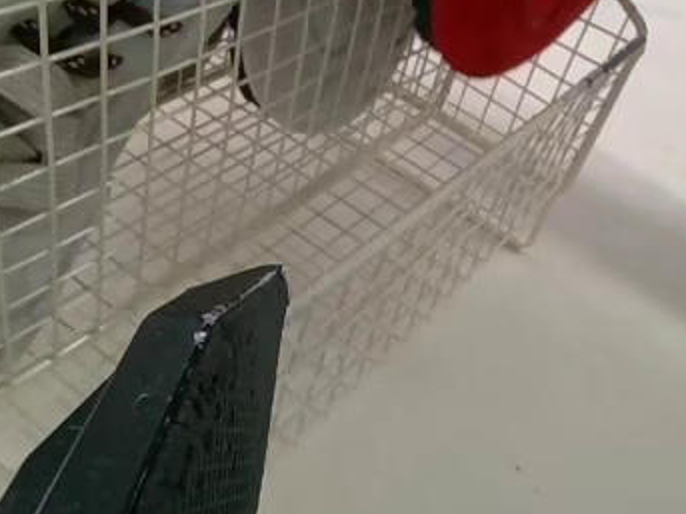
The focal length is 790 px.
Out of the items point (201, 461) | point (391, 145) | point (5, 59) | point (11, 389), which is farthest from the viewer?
point (391, 145)

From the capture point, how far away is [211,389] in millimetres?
75

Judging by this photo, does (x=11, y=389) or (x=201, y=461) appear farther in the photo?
(x=11, y=389)

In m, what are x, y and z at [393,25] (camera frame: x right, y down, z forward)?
(0.017, -0.076, 0.255)

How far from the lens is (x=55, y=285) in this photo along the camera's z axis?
210 mm

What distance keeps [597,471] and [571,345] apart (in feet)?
0.185

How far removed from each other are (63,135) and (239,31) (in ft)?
0.199

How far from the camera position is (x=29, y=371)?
0.255 metres

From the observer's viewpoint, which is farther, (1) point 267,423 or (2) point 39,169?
(2) point 39,169

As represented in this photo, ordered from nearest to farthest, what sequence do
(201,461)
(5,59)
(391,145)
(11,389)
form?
(201,461) < (5,59) < (11,389) < (391,145)

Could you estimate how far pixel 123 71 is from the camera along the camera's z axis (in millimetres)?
176

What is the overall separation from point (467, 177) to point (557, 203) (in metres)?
0.171

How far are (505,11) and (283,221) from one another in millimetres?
146

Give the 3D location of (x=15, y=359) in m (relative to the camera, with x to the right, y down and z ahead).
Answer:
(-0.086, 0.027, 0.222)

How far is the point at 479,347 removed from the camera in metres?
0.300

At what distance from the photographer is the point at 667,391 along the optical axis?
0.987ft

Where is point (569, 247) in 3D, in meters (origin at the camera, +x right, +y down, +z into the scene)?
(0.104, -0.005, 0.353)

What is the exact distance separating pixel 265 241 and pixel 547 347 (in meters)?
0.118

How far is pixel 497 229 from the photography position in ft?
1.118

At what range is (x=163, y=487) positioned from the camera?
6.5 cm

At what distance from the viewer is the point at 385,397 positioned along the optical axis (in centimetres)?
27.6

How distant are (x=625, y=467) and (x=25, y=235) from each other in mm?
206

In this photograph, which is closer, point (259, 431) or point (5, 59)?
point (259, 431)
